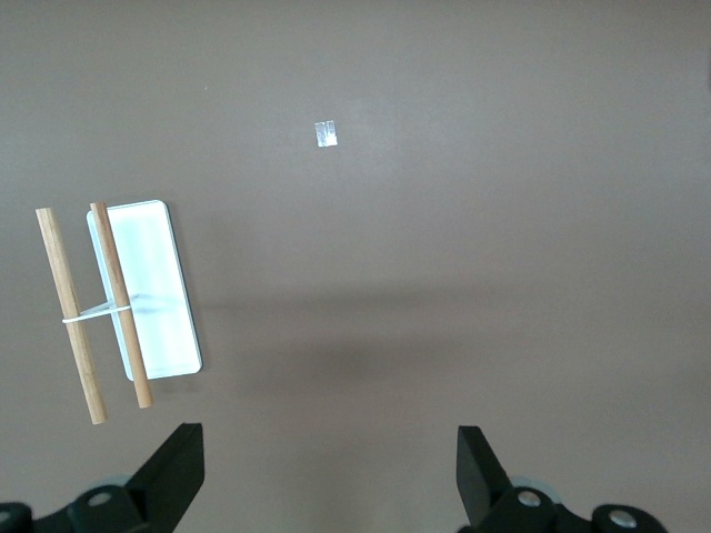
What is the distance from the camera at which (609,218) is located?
1.827 ft

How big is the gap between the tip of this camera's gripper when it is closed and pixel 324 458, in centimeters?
50.7

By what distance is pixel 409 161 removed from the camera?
21.64 inches

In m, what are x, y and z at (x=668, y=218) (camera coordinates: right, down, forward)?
(0.402, -0.069, 0.555)

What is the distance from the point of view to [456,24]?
52.1cm

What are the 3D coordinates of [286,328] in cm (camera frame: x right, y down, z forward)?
(-10.0, 7.8, 59.1)

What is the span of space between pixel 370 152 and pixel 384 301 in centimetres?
19.6

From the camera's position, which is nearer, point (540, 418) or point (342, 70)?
point (342, 70)

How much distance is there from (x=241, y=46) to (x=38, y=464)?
66.6 cm

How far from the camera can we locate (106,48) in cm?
53.3

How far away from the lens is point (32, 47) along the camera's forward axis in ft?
1.75

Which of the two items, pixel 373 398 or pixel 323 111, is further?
pixel 373 398

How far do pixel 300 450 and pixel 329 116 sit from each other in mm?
465

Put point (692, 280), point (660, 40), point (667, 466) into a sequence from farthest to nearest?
point (667, 466) > point (692, 280) > point (660, 40)

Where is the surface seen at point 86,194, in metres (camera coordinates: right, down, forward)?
(-0.361, -0.101, 0.565)

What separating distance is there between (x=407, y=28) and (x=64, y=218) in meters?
0.51

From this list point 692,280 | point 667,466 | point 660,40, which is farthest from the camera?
point 667,466

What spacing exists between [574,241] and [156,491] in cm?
56.9

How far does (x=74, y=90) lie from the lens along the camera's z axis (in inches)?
21.36

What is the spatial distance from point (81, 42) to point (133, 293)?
0.32 m

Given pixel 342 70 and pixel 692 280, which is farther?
pixel 692 280

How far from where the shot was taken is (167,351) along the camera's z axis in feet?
1.95

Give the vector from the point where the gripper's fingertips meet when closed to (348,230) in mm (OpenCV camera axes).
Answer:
(-4, -116, 402)

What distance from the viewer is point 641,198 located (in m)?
0.55

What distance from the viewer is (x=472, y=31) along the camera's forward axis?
0.52 meters

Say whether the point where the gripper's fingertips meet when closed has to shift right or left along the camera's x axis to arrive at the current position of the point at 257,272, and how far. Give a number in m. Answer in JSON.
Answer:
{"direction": "left", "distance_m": 0.126}

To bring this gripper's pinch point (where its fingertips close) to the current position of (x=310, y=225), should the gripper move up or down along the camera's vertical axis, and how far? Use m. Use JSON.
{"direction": "up", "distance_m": 0.122}
